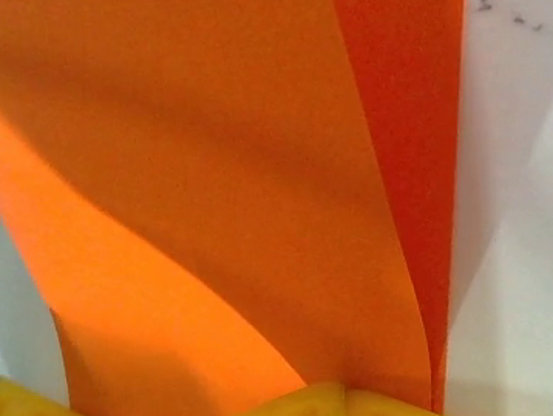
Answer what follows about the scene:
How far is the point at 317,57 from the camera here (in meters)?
0.070

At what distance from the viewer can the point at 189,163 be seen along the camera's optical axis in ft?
0.294

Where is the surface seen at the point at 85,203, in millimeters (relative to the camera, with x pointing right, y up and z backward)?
(-33, 1, -111)

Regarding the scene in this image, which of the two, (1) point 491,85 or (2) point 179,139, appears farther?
(2) point 179,139

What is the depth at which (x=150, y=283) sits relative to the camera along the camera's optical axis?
0.348 ft

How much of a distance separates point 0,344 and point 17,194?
0.058 metres

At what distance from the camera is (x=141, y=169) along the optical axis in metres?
0.097

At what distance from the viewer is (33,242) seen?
0.418 feet

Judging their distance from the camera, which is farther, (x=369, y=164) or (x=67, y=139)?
(x=67, y=139)

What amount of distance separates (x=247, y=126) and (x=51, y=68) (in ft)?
0.142

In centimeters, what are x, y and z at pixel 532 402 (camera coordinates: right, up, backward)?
(3.0, -2.3, -7.0)

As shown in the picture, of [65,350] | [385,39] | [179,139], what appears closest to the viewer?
[385,39]

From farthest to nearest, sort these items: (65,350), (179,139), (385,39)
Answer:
(65,350) > (179,139) > (385,39)

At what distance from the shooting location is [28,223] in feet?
0.413

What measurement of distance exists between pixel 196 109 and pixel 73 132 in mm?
31

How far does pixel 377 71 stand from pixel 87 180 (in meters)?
0.061

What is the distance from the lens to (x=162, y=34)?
0.085m

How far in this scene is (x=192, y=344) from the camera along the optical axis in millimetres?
105

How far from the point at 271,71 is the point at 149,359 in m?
0.064

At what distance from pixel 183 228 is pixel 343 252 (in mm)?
29

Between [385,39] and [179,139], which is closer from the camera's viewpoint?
[385,39]

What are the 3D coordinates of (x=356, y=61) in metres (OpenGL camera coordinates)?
(0.009, 0.017, -0.068)

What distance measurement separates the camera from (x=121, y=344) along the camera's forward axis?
0.120 m
